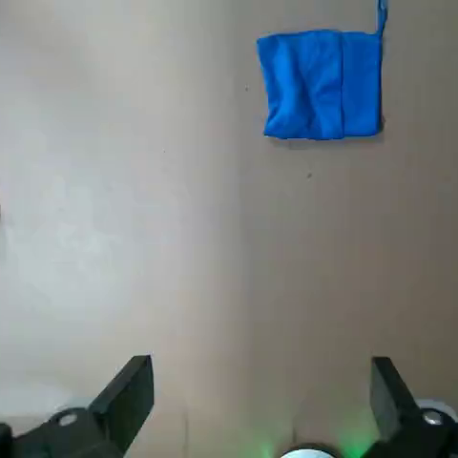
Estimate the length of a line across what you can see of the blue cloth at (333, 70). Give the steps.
Physical size ≈ 16.7 cm
Edge pixels: (263, 77), (379, 67)
Apparent size = √((379 − 263)² + (77 − 67)²) = 116 px
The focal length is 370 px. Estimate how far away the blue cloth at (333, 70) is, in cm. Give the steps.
Distance from the camera = focal length × physical size ÷ apparent size = 370 × 16.7 ÷ 116 = 53.3 cm
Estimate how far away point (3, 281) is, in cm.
62.5
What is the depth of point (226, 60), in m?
0.533
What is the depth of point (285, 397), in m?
0.669
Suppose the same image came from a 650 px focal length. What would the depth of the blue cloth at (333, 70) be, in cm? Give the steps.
Distance from the camera = focal length × physical size ÷ apparent size = 650 × 16.7 ÷ 116 = 93.6 cm
